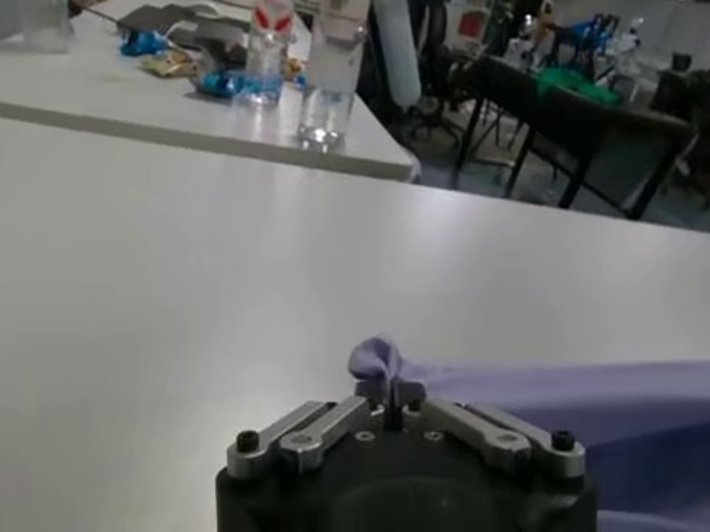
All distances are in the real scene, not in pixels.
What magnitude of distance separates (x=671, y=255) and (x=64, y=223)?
0.663m

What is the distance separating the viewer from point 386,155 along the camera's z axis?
0.663 meters

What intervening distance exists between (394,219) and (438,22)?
359.7cm

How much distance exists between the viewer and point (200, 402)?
0.249 m

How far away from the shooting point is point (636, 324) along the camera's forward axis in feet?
1.391

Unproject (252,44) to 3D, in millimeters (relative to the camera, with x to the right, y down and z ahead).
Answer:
(-154, -331, 717)

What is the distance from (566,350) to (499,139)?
416.4 cm

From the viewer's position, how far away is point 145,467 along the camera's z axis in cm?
21.2

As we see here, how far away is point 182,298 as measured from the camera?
1.039 feet

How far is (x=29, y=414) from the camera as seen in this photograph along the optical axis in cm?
22.2

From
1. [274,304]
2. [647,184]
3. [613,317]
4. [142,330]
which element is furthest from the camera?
[647,184]

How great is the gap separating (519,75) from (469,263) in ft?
8.266

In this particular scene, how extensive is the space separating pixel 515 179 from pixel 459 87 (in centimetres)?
78.2

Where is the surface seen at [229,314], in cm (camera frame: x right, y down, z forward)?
(-8.3, 3.2, 31.3)

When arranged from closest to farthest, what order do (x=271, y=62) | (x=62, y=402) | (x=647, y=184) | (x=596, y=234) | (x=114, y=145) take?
(x=62, y=402), (x=114, y=145), (x=596, y=234), (x=271, y=62), (x=647, y=184)

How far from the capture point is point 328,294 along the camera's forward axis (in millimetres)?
357

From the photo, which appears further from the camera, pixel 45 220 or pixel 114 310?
pixel 45 220

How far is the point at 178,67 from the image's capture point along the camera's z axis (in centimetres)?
76.1

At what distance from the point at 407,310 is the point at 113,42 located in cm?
81.9

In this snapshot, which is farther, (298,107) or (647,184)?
(647,184)

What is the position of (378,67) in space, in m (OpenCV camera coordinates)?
(0.106, -0.919, 2.216)

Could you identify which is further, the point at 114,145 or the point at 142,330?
the point at 114,145

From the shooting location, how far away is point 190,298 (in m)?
0.318
